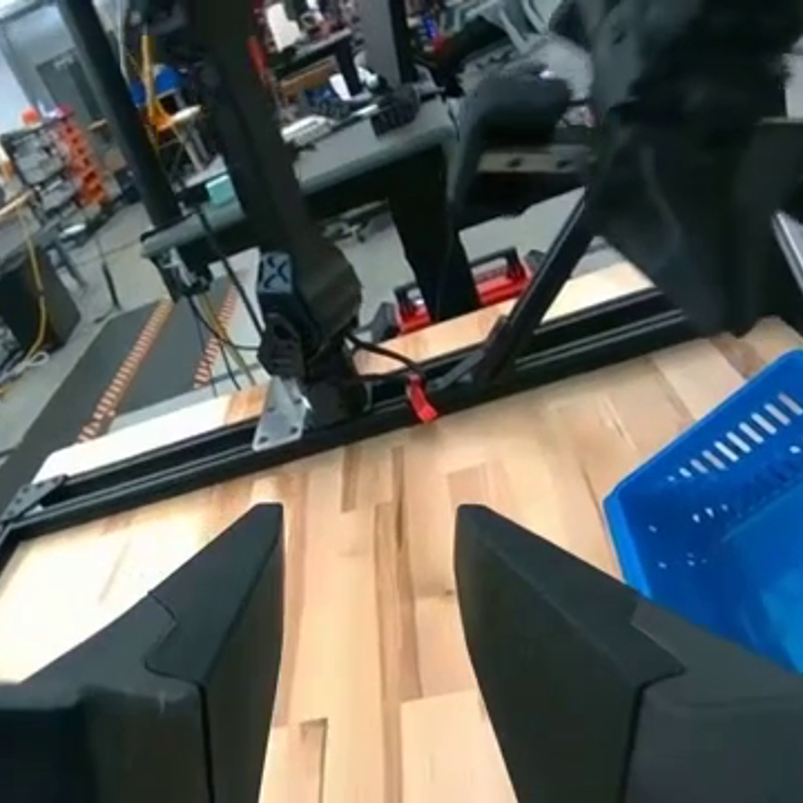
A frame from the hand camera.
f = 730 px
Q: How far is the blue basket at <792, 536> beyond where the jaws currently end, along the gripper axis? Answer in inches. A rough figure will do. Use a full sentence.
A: Looking down the gripper's axis, the fingertips are behind the blue basket at <792, 536> by 9 in.
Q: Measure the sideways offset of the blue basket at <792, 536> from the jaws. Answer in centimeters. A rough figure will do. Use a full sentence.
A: I need to move sideways to line up with the blue basket at <792, 536>, and the move is 23 cm right.
